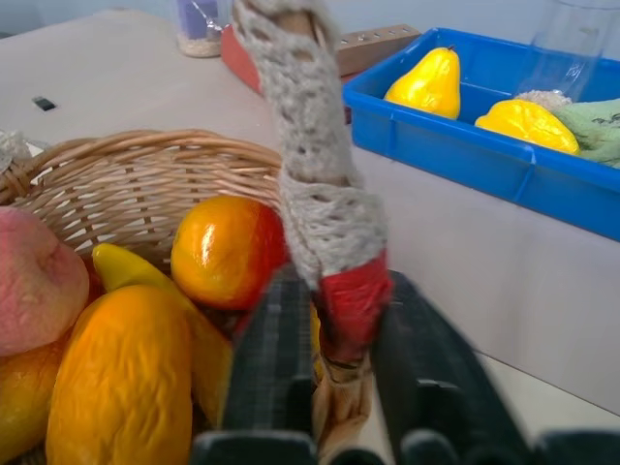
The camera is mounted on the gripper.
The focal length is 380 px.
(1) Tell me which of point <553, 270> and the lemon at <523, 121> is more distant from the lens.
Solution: the lemon at <523, 121>
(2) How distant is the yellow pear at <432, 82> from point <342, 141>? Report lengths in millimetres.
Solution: 323 millimetres
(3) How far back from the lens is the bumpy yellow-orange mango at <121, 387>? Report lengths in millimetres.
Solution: 131 millimetres
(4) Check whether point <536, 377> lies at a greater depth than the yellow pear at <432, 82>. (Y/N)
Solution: N
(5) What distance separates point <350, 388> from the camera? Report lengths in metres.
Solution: 0.095 metres
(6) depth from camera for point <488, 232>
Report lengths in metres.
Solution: 0.302 metres
